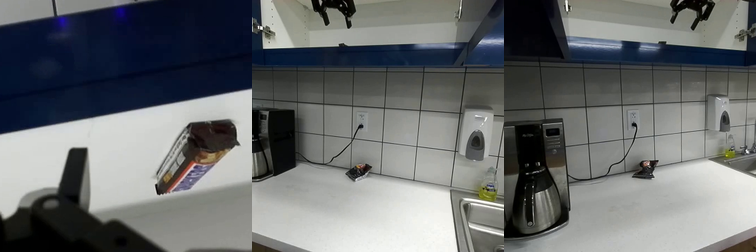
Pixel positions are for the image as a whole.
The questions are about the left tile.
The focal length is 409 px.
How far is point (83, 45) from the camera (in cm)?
24.5
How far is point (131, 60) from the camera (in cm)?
24.0
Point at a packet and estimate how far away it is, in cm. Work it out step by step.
Pixel: (194, 160)
Opposite edges: (177, 138), (207, 172)
Span in the image = sqrt((207 - 177)^2 + (172 - 138)^2) = 45 px
Physical span ≈ 3.0 cm
Depth = focal length * physical span / span in the image = 409 * 3.0 / 45 = 27.3 cm
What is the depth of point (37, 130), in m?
0.227
